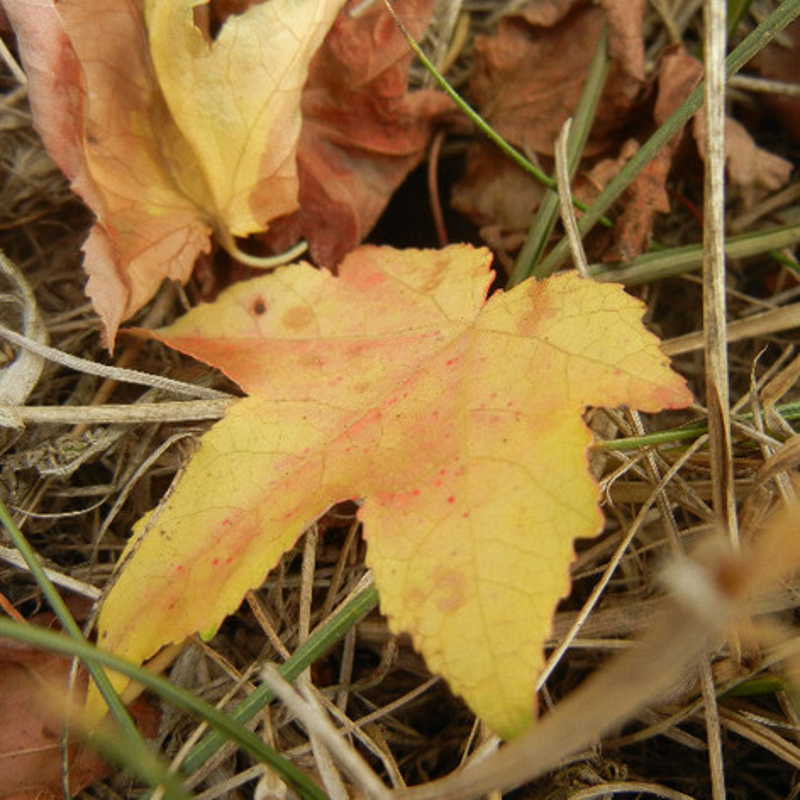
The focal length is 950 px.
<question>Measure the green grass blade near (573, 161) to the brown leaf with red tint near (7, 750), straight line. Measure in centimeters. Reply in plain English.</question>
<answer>It comes to 9.8 cm.</answer>
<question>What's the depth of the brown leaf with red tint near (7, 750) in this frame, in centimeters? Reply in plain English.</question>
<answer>Around 10.4 cm.</answer>
